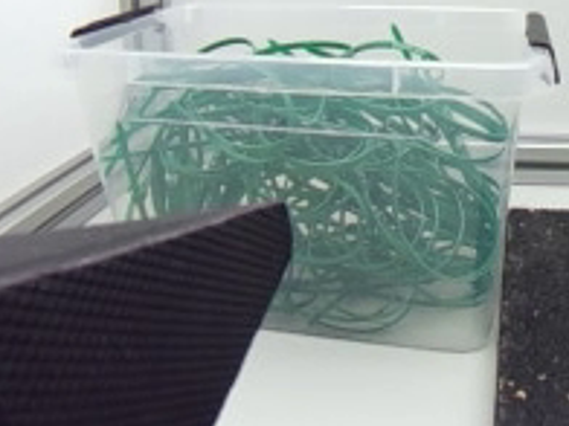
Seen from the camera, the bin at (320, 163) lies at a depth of 0.336 m.
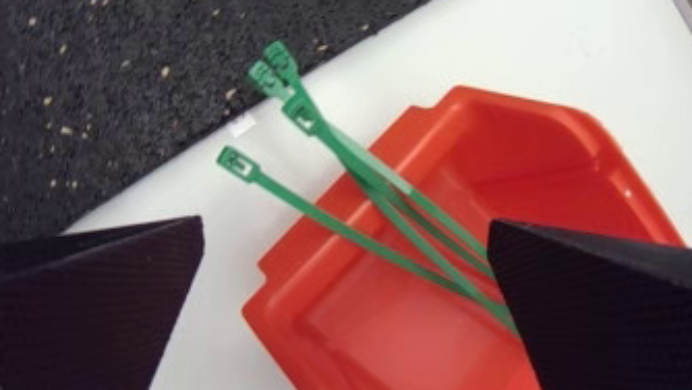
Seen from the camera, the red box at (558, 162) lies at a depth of 0.187 m.
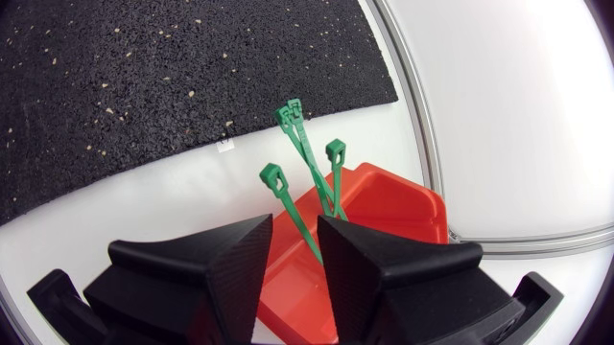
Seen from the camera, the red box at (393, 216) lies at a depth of 0.174 m.
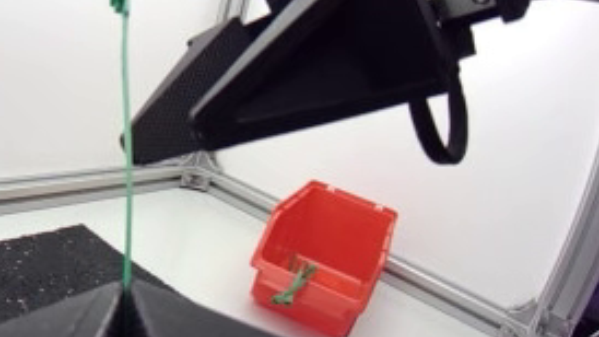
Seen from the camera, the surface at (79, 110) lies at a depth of 0.695 m.
